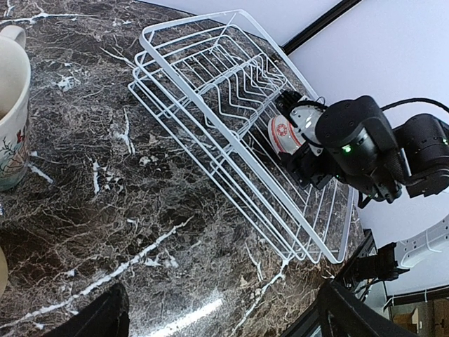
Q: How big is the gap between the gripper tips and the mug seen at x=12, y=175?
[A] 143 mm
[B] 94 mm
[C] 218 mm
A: C
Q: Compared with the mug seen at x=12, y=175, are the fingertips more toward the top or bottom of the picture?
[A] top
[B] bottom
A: B
